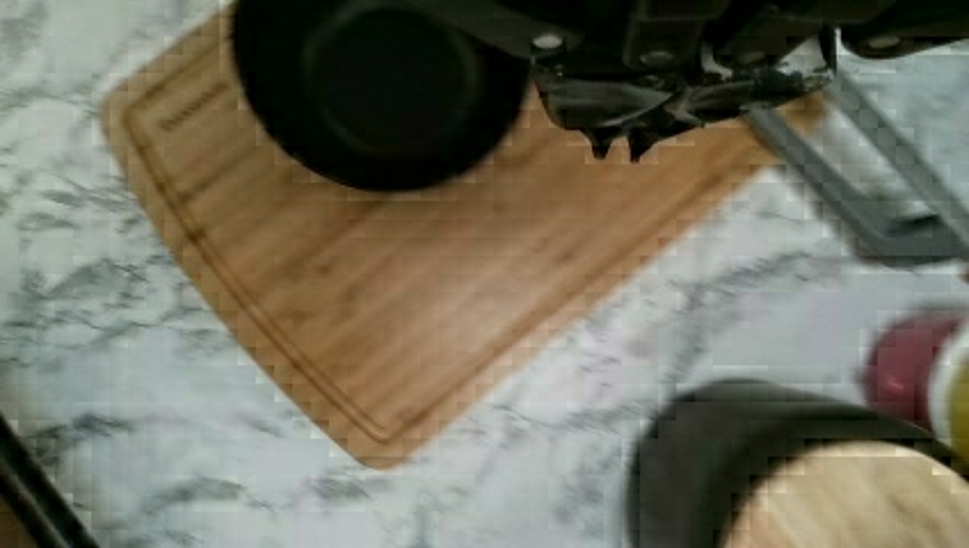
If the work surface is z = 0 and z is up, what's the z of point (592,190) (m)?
approximately 0.018 meters

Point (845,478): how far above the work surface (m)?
approximately 0.152 meters

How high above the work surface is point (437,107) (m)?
approximately 0.023 meters

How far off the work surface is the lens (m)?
approximately 0.471 meters

